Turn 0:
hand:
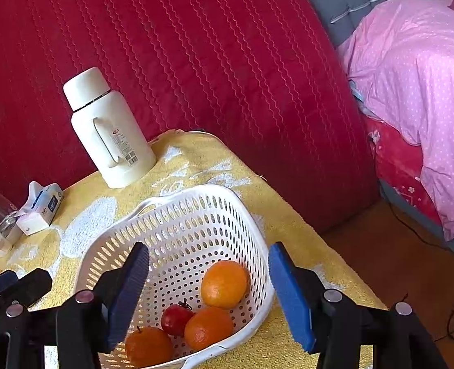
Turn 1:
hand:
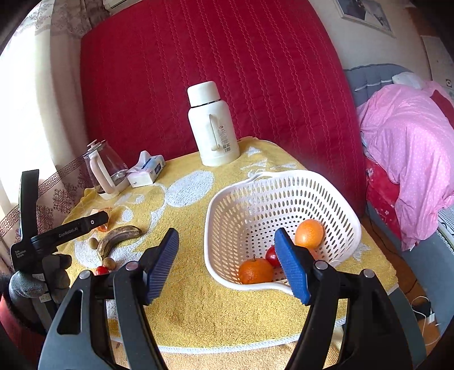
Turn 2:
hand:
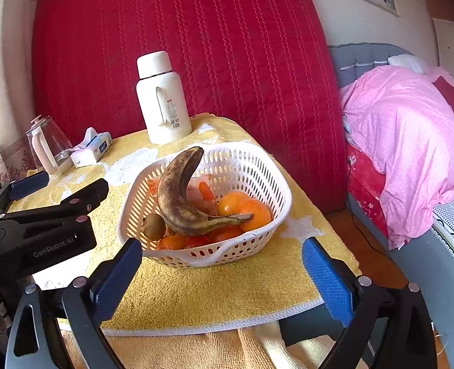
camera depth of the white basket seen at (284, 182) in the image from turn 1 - 25.5 cm
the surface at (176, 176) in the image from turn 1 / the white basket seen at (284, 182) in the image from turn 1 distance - 35.8 cm
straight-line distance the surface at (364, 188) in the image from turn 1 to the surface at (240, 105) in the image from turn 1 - 98.2 cm
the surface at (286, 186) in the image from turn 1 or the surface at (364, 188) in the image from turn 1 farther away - The surface at (364, 188) in the image from turn 1
